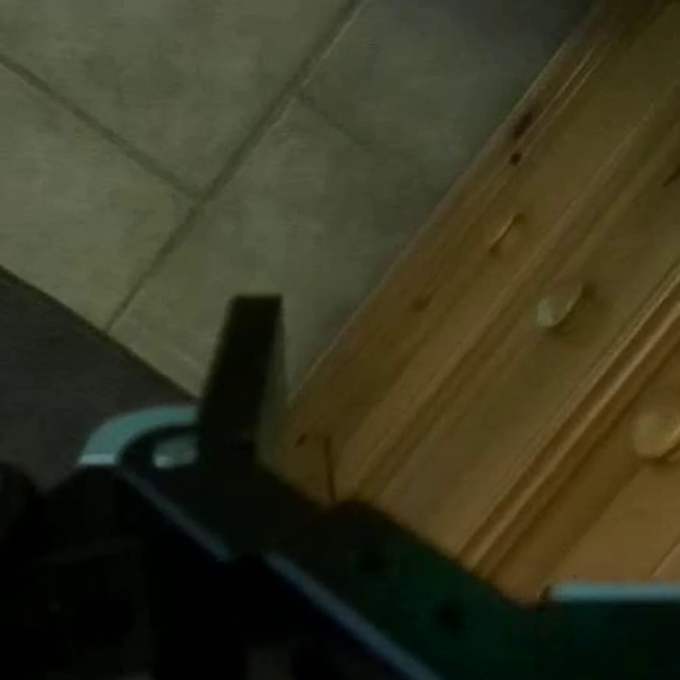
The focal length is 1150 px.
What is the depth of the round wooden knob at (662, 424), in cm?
59.7
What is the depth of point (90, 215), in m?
1.192
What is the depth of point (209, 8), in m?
1.175
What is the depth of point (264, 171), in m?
1.203
